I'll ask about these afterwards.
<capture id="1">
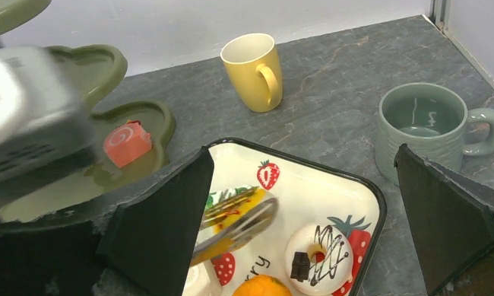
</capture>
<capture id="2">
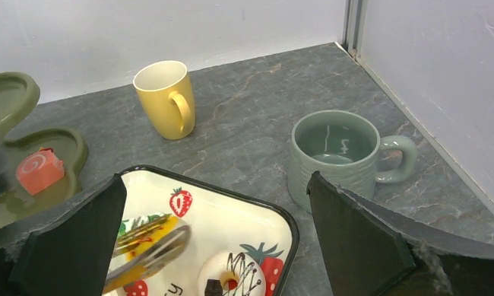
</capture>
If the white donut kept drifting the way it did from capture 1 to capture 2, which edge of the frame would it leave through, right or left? left
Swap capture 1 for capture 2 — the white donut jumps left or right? left
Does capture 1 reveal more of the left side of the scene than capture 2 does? yes
